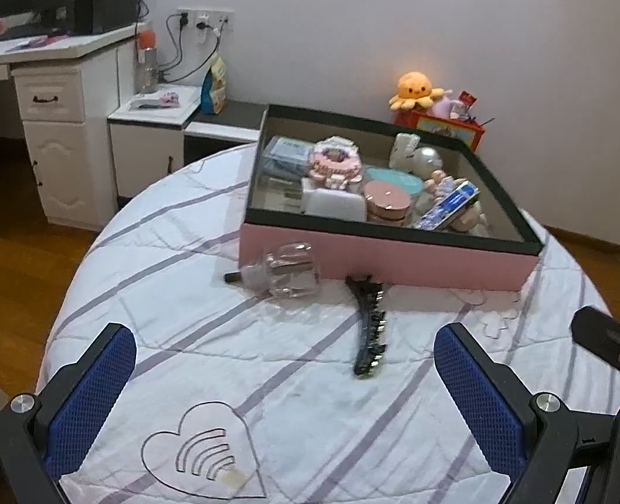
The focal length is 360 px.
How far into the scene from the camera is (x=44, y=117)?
889 millimetres

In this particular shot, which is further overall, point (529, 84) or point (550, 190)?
point (550, 190)

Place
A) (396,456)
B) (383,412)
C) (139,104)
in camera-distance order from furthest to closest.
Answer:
(139,104), (383,412), (396,456)

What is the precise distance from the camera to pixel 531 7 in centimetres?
105.6

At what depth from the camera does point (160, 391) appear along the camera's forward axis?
19.1 cm

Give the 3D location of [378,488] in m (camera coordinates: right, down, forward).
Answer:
(0.041, 0.134, 0.171)

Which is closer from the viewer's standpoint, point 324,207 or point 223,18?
point 324,207

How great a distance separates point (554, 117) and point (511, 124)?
0.261m

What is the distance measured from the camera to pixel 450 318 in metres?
0.284

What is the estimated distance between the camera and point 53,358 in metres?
0.192

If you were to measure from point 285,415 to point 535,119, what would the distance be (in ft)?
5.807

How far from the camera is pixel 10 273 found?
976 millimetres

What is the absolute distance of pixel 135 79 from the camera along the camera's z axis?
1189mm

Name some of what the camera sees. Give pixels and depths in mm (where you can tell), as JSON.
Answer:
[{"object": "clear glass bottle", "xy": [285, 273]}, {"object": "black hair clip", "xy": [368, 326], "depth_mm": 255}, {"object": "white desk", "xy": [44, 83], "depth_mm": 812}, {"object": "striped white cloth", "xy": [302, 423], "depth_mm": 196}]

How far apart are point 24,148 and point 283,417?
7.072 ft

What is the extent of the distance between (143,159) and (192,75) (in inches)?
17.08

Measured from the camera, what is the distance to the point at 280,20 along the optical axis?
3.887 feet

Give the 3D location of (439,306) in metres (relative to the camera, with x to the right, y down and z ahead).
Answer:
(0.110, 0.047, 0.293)
